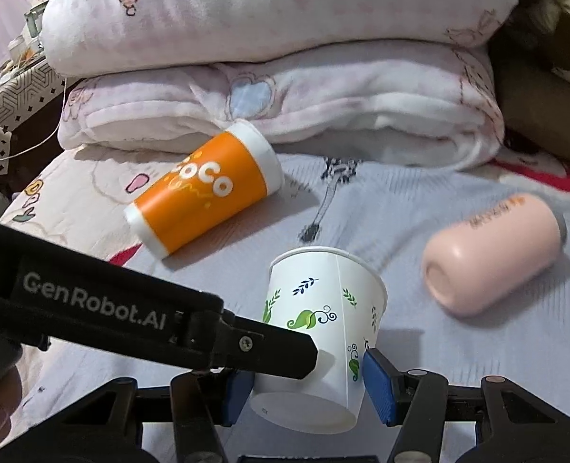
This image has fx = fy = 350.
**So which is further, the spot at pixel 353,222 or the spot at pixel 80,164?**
spot at pixel 80,164

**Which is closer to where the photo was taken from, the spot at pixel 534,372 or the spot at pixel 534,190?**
spot at pixel 534,372

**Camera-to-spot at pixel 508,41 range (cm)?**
36.8

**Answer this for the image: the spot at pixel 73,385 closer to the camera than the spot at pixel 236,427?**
Nope

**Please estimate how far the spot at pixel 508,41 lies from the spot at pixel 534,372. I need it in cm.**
43.9

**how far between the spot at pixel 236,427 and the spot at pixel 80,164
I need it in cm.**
50.3

